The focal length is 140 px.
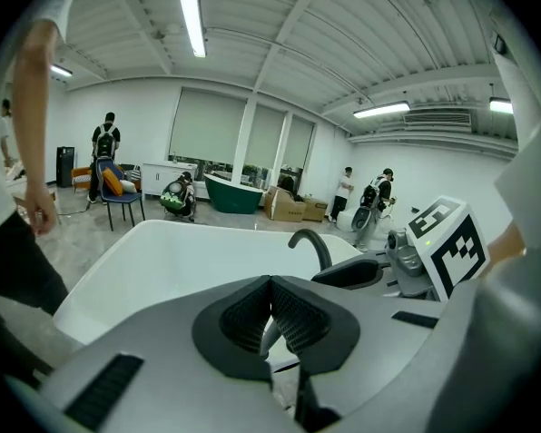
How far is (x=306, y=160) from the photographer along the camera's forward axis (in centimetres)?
345.5

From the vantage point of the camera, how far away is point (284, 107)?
2702mm

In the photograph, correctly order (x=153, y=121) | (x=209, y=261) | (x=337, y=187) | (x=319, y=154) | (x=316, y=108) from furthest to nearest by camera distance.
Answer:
(x=337, y=187) > (x=319, y=154) > (x=316, y=108) > (x=153, y=121) > (x=209, y=261)

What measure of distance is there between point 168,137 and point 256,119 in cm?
202.3

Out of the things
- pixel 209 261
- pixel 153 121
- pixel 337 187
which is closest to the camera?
pixel 209 261

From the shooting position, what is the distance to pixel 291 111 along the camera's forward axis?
2.776 m

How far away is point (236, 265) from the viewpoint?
2.861 feet

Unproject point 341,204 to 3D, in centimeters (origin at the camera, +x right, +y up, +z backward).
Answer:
(211.2, 33.8, -379.4)

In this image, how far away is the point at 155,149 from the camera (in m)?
2.241

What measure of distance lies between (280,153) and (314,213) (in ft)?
5.559

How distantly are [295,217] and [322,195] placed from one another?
1.447m

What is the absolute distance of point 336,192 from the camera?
3901mm

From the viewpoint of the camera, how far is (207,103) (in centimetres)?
230.4

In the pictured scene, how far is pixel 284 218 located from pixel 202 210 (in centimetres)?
166.7

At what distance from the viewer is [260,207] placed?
337.1 centimetres

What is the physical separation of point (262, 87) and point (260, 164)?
5.777 feet

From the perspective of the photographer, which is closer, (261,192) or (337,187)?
(261,192)

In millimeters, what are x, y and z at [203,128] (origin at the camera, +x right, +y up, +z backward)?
(-1473, 1940, -2508)

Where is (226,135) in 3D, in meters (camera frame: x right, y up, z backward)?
(-0.995, 1.827, -2.727)

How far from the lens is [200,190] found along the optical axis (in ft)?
9.266

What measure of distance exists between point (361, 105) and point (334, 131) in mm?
1229

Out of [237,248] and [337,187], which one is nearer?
[237,248]

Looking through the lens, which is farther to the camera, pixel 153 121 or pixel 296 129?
pixel 296 129
